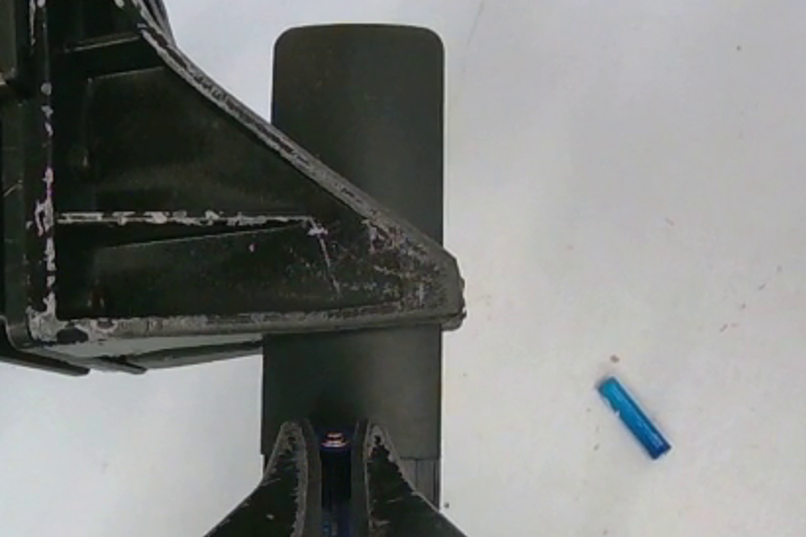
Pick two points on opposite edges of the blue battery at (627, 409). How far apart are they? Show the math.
Actual size ≈ 4.2 cm
Opposite edges: (605, 381), (662, 453)
Size in the image = √((662 - 605)² + (453 - 381)²) = 92 px
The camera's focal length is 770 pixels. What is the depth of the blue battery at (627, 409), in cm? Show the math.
Distance from the camera = focal length · actual size / size in the image = 770 · 4.2 / 92 = 35.2 cm
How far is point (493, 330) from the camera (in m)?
0.397
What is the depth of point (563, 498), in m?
0.358
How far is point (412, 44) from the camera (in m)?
0.165
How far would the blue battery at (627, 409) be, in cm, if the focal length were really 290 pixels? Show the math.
Distance from the camera = focal length · actual size / size in the image = 290 · 4.2 / 92 = 13.2 cm
